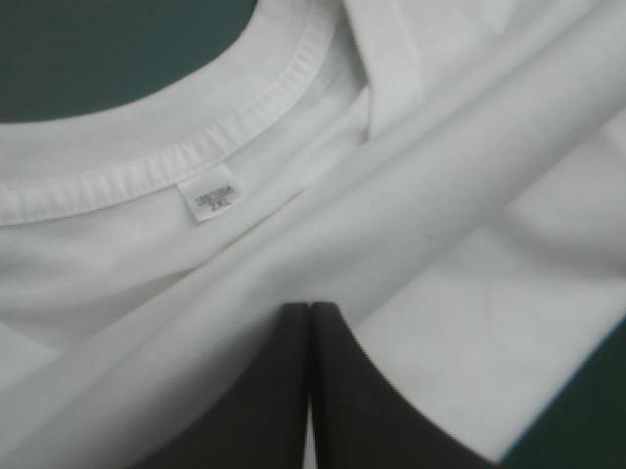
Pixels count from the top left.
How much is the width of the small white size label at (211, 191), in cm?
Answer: 1.5 centimetres
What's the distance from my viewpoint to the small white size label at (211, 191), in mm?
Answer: 135 millimetres
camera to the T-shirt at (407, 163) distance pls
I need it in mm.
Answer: 145 millimetres
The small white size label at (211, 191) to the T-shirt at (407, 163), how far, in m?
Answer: 0.058 metres
